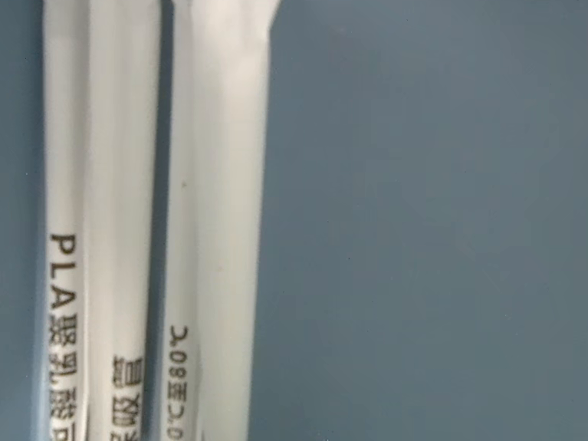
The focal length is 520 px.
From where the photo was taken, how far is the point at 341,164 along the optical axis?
0.299 ft

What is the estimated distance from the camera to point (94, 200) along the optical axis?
3.49 inches

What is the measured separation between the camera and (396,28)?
87 millimetres

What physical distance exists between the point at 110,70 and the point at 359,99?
4.2 cm

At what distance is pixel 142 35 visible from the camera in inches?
3.32

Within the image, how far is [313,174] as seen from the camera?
0.092 meters

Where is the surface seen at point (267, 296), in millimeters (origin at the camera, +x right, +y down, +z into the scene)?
(-6, 13, 97)

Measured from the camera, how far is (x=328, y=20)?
8.7cm

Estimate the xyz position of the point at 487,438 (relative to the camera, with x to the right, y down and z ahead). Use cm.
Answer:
(3.4, 3.6, 9.7)

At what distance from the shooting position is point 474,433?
98 millimetres

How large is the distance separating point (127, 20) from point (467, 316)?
7.4 cm

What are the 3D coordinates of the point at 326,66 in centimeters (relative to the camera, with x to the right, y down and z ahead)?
(0.5, -2.4, 8.9)

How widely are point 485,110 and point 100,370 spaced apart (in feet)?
0.264

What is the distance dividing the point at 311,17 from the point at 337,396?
63mm

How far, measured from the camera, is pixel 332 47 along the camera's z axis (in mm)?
88

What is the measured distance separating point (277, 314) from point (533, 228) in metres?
0.045

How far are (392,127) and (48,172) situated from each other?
0.203ft

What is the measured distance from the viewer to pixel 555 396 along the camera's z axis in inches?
3.74
